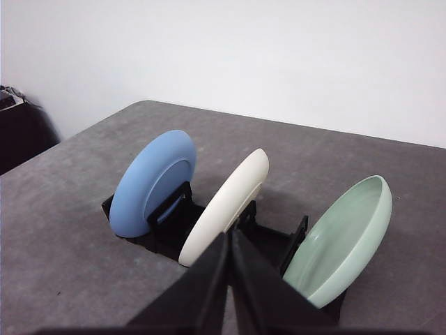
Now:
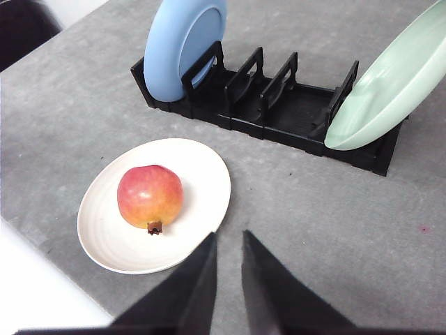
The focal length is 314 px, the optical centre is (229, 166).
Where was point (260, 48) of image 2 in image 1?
hidden
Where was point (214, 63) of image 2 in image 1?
[183, 197]
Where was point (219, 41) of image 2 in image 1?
[187, 181]
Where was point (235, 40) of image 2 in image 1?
[207, 172]
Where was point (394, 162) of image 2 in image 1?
[343, 319]
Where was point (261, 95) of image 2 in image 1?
hidden
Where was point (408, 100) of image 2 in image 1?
[337, 283]
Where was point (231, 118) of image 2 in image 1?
hidden
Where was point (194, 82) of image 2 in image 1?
[160, 219]
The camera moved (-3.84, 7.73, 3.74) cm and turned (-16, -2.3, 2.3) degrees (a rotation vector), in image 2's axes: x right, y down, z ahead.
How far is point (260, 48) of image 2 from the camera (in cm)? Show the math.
Same point in image 1: hidden, so can't triangulate
Estimated depth ≈ 49.0 cm
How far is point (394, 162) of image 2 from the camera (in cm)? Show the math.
Same point in image 1: (343, 319)
Lens distortion: small
Corrected for the turn = (343, 319) rotated by (16, 2.3, -2.3) degrees = (351, 218)
Disparity in y = 218 − 162 = 56 px
Pixels from centre = 218 − 166 = 52 px
Depth = (focal length × move down − pixels from centre × move ahead) ÷ disparity = (314 × 7.73 − 52 × 3.74) ÷ 56 = (2427.22 − 194.48) ÷ 56 = 2232.74 ÷ 56 = 39.9 cm
